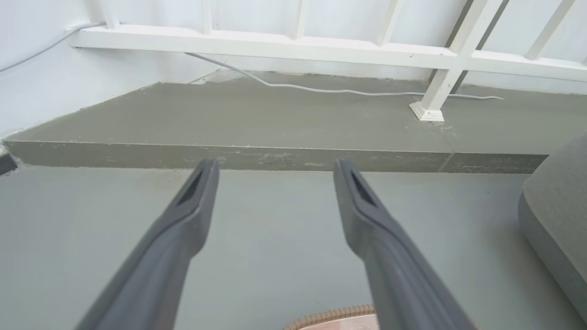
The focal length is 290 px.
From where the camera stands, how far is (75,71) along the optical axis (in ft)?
1.864

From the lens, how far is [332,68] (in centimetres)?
91.5

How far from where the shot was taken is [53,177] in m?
0.577

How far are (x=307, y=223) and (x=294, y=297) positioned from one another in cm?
15.2

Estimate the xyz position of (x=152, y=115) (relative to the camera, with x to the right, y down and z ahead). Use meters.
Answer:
(-0.336, -0.120, 0.657)

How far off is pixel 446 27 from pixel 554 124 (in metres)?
0.441

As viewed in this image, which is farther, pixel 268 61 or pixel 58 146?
pixel 268 61

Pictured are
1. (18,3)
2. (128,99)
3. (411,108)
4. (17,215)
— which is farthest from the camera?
(411,108)

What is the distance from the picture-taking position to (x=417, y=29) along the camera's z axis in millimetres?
882

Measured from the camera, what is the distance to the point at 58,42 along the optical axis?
505mm

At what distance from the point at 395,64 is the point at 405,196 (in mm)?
305

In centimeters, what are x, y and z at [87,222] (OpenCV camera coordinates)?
(-40.0, 11.3, 52.6)

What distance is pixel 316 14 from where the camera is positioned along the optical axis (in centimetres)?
80.5

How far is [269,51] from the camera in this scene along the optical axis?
23.82 inches

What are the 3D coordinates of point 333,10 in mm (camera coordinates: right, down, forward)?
(113, -438, 805)

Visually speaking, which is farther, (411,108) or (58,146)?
(411,108)

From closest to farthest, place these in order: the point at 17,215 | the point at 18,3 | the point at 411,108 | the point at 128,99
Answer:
the point at 18,3 < the point at 17,215 < the point at 128,99 < the point at 411,108

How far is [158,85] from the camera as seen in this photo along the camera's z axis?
74.7 cm

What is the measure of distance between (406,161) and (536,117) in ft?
1.727

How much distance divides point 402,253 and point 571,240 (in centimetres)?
64.1

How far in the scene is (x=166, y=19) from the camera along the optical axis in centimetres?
66.5

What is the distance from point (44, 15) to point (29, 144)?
26.7cm

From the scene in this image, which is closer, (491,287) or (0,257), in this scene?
(0,257)
